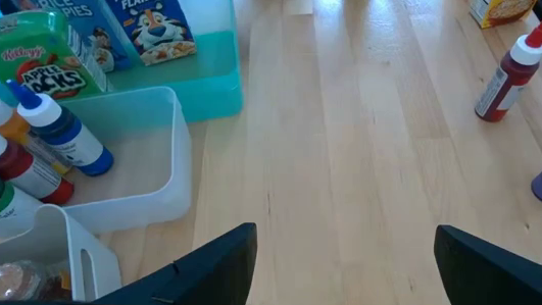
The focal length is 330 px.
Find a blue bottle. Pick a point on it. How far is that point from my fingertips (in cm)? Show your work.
Where the fingertips would meet: pixel (345, 238), depth ≈ 11.0 cm
Blue bottle: pixel (53, 121), depth ≈ 29.1 cm
Ahead = object depth − fingertip depth = 29.1 − 11.0 = 18.1 cm
Right of the fingertips ≈ -24.2 cm
Down from the fingertips ≈ -7.1 cm
Distance = √(ahead² + right² + down²) = √(18.1² + (-24.2)² + (-7.1)²) = 31.0 cm
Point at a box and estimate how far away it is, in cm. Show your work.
Position in the image: (498, 9)
Edges: (471, 11), (530, 11)
Apparent size = 530 − 471 = 59 px
True size ≈ 7.9 cm
Depth = focal length × true size ÷ apparent size = 330 × 7.9 ÷ 59 = 44.2 cm
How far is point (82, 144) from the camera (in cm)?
32.1
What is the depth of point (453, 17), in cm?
48.1
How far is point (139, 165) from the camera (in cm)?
36.4
